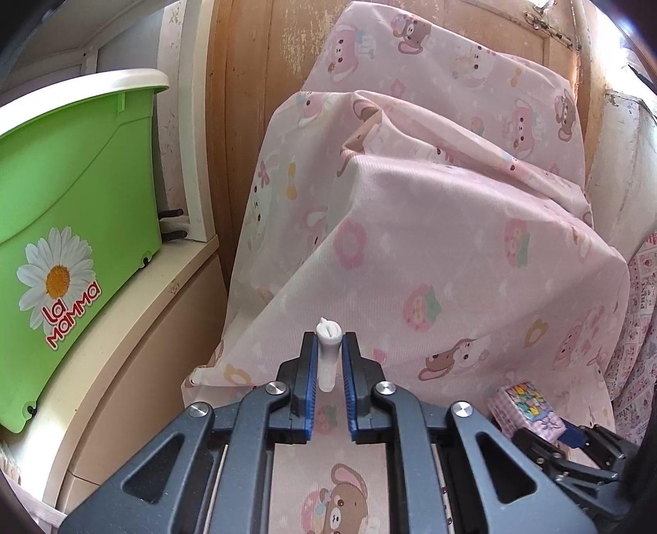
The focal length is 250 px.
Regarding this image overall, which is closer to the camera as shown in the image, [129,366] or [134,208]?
[129,366]

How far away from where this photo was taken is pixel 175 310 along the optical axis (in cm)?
31.7

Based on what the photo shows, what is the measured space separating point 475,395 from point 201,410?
0.265 meters

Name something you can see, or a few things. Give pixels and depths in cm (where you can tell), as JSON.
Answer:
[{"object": "worn wooden panel", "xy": [242, 123], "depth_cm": 41.3}, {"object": "green plastic bin", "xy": [74, 197]}, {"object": "cream cabinet", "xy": [136, 328], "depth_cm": 23.3}]

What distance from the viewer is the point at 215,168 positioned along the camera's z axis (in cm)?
46.4

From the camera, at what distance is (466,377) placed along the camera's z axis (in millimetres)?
207

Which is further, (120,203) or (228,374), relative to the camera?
(120,203)

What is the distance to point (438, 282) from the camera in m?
0.147

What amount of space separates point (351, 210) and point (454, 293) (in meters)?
0.084

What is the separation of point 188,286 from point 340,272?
0.977 feet

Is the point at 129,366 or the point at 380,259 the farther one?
the point at 129,366

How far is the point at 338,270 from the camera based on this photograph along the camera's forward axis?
0.144 meters

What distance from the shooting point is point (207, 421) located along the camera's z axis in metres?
0.061

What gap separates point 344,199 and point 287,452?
20.2 centimetres

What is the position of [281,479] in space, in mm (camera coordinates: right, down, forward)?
(-37, 166, 152)

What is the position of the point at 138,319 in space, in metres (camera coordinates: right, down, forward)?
(-0.226, 0.054, 0.237)

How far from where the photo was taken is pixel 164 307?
0.935 feet

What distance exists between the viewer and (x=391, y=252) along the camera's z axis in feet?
0.466
